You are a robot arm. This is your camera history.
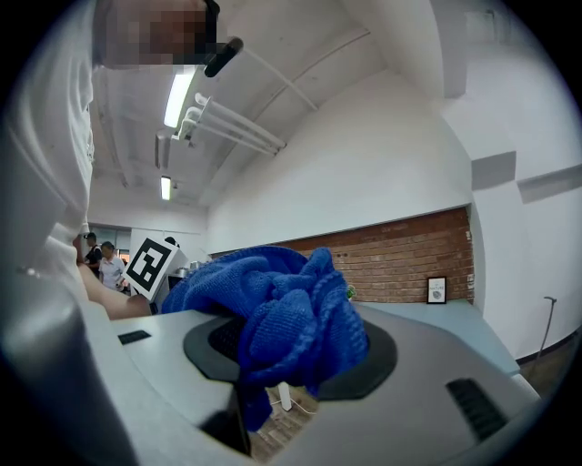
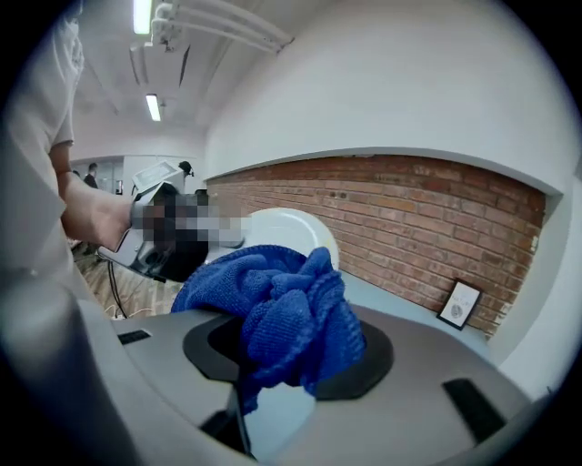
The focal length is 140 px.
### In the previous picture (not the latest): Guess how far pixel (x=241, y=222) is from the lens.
Close to 98.4 in.

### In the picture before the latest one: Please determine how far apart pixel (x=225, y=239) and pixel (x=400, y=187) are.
Somewhere around 129.1 in.

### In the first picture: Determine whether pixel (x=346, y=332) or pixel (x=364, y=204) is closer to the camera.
Pretty sure it's pixel (x=346, y=332).

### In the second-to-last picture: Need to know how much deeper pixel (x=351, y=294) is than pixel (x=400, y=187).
Close to 7.7 in.

